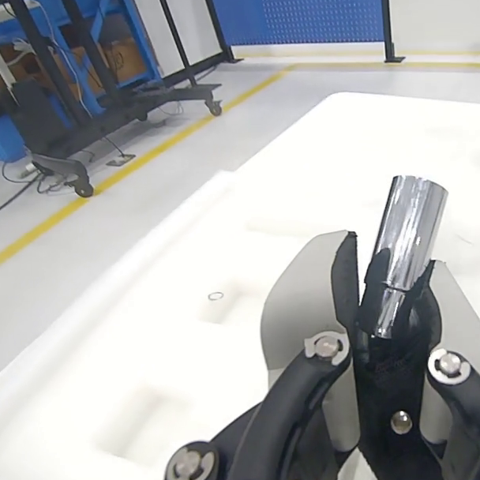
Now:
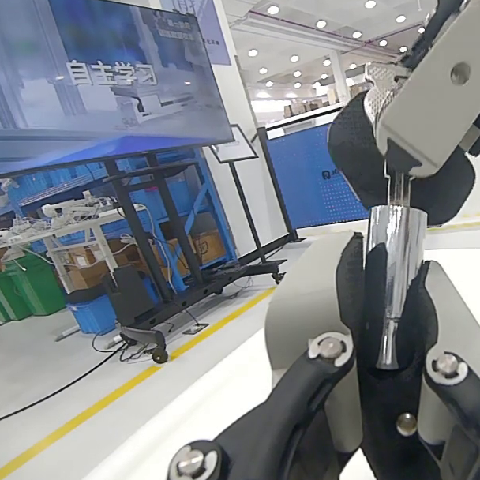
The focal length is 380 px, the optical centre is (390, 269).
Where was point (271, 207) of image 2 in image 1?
[198, 13]
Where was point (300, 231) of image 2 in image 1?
[236, 50]
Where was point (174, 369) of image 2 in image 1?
[103, 204]
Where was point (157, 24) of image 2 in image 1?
out of view
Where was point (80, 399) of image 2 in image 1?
[2, 234]
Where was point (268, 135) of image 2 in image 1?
out of view
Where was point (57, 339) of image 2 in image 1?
out of view
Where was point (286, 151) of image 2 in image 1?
out of view
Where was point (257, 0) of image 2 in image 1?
out of view
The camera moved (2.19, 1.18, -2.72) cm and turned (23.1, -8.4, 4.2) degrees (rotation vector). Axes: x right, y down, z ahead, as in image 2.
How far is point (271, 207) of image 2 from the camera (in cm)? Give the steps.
Same point in image 1: (198, 13)
Lens distortion: too large to triangulate
Estimated depth ≈ 391.5 cm
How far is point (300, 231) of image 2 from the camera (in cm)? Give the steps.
Same point in image 1: (236, 50)
Lens distortion: too large to triangulate
Estimated depth ≈ 408.3 cm
